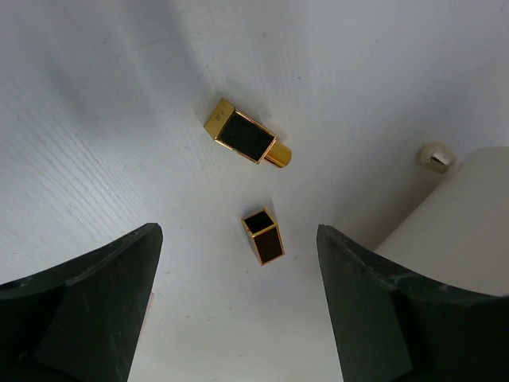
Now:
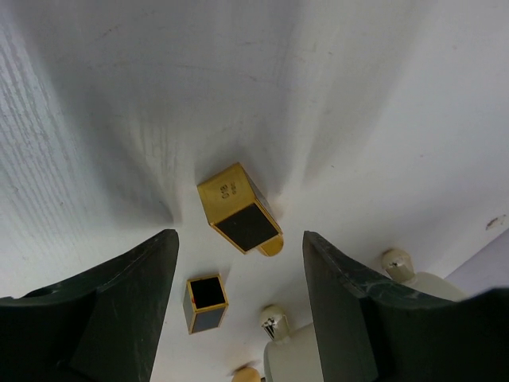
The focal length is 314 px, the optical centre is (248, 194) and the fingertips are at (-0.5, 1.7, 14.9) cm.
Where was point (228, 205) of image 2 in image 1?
[221, 123]
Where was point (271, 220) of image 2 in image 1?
[258, 124]
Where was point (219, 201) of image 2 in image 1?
[216, 124]
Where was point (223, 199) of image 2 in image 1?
[217, 122]
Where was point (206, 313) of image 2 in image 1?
[262, 238]
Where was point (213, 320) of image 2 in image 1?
[275, 247]
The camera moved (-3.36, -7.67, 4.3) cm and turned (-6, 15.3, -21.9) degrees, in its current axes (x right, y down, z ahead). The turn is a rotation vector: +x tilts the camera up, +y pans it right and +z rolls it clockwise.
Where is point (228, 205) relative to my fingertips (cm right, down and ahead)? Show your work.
Same point in image 1: (221, 123)
Lens distortion: small
Without the rotation = (221, 123) rotated by (6, -15.3, 21.9) degrees = (171, 62)
Disparity in y = 62 - 205 = -143 px
Pixels from centre = 62 - 194 = -132 px
Depth = (focal length · move down - pixels from centre · move ahead) / disparity = (314 · (-7.67) - (-132) · 4.3) / (-143) = (-2408.38 - (-567.6)) / (-143) = -1840.78 / (-143) = 12.9 cm
Right of the camera = (x - centre x) · depth / focal length = (228 - 248) · 12.9 / 314 = -0.8 cm
Down from the camera = (y - centre y) · depth / focal length = (205 - 194) · 12.9 / 314 = 0.5 cm
From the fingertips = (right, down, depth) - fingertips = (-0.8, 0.5, 12.9) - (-0.5, 1.7, 14.9) = (-0.3, -1.2, -2.0) cm
Between the fingers? no
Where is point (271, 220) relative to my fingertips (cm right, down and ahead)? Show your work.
Same point in image 1: (258, 124)
Lens distortion: small
Without the rotation = (258, 124) rotated by (6, -15.3, 21.9) degrees = (207, 81)
Disparity in y = 81 - 220 = -139 px
Pixels from centre = 81 - 194 = -113 px
Depth = (focal length · move down - pixels from centre · move ahead) / disparity = (314 · (-7.67) - (-113) · 4.3) / (-139) = (-2408.38 - (-485.9)) / (-139) = -1922.48 / (-139) = 13.8 cm
Right of the camera = (x - centre x) · depth / focal length = (271 - 248) · 13.8 / 314 = 1.0 cm
Down from the camera = (y - centre y) · depth / focal length = (220 - 194) · 13.8 / 314 = 1.1 cm
From the fingertips = (right, down, depth) - fingertips = (1.0, 1.1, 13.8) - (-0.5, 1.7, 14.9) = (1.5, -0.6, -1.1) cm
Between the fingers? maybe
